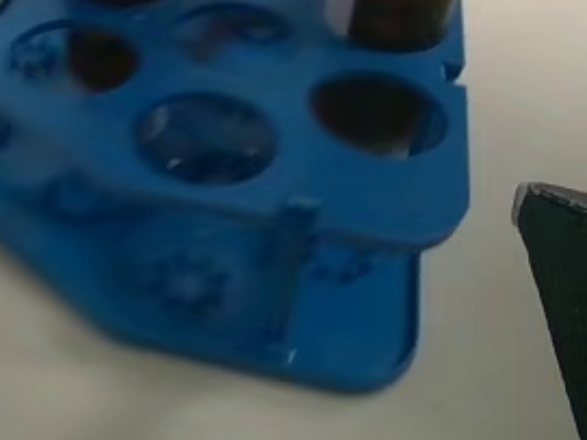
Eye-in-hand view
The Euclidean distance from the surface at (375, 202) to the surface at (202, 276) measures five centimetres.
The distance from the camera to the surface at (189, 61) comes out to eighteen centimetres.
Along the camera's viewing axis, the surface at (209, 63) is eighteen centimetres out.
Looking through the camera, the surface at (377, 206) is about fifteen centimetres away.
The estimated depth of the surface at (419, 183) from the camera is sixteen centimetres.
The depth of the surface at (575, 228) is nine centimetres.
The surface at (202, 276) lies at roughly nineteen centimetres from the camera.
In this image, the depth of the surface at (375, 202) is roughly sixteen centimetres.
